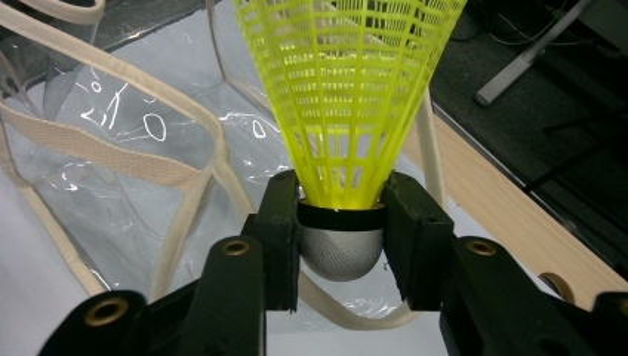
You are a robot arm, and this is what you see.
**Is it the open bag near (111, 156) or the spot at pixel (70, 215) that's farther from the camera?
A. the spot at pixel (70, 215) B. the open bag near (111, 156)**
A

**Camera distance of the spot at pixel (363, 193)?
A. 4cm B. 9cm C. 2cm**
B

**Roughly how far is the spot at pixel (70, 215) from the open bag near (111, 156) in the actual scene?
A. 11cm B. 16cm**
B

